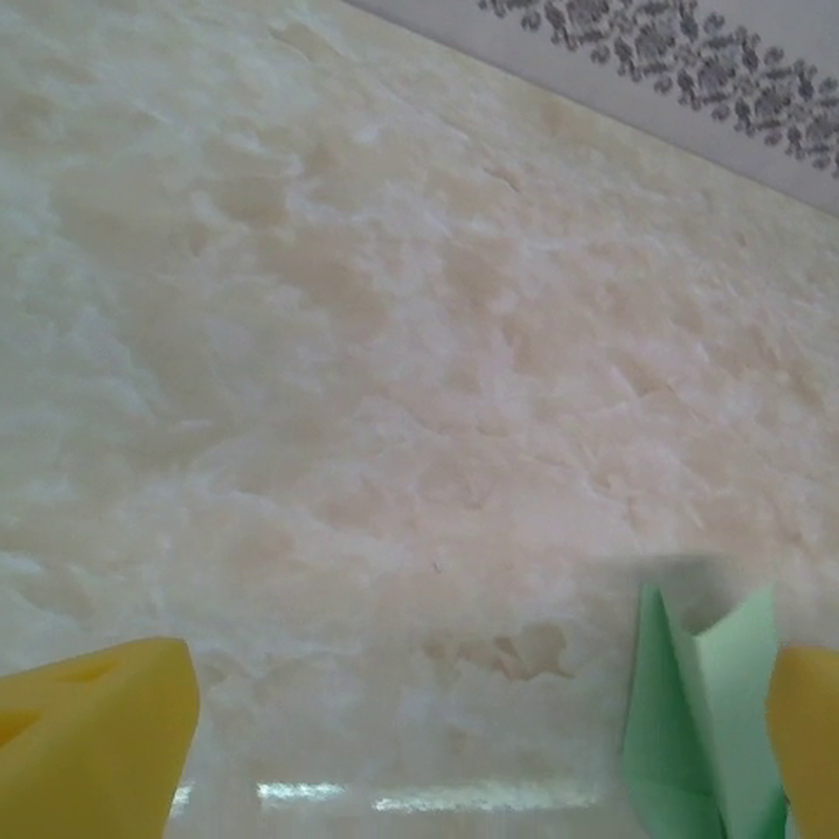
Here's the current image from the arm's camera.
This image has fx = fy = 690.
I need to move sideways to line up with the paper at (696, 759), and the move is 11.0 centimeters to the right.
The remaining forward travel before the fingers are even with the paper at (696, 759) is 17.1 centimeters.
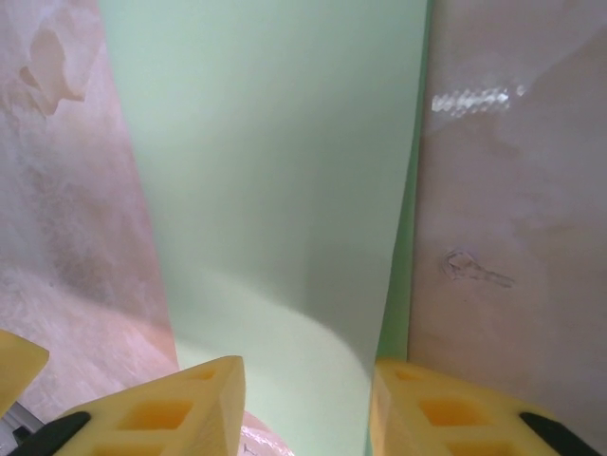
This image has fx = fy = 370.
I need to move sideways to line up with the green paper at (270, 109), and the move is 0.8 centimeters to the left.
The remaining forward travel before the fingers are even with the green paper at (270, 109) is 2.4 centimeters.
